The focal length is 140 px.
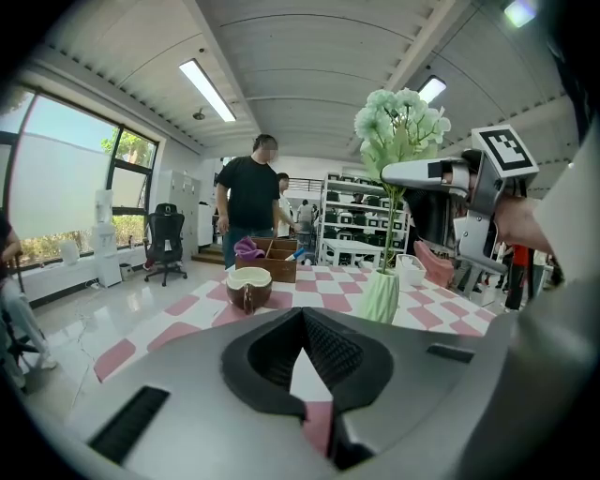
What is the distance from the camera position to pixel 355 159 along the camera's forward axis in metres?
2.996

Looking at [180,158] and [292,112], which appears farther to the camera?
[180,158]

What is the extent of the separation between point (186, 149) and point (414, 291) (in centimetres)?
433.0

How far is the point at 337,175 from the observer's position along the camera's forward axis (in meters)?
2.739

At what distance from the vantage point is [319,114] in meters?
1.961

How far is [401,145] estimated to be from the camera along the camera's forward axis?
14.0cm

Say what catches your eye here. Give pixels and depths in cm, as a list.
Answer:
- green vase (380, 295): 16.2 cm

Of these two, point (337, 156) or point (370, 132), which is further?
point (337, 156)

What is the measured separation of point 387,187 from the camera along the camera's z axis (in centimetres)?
16.8

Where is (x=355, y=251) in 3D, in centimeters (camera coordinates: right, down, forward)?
(62.2, 13.5, 150.9)

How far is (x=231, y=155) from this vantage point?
3.009 metres

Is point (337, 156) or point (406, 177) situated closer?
point (406, 177)

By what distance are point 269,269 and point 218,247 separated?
3.417 meters

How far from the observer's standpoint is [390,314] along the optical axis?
0.519 ft

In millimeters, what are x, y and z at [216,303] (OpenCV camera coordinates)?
(-181, 138, 266)

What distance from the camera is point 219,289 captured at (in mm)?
328

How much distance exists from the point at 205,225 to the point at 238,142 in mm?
2196

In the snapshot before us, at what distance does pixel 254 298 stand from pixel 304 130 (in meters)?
3.231
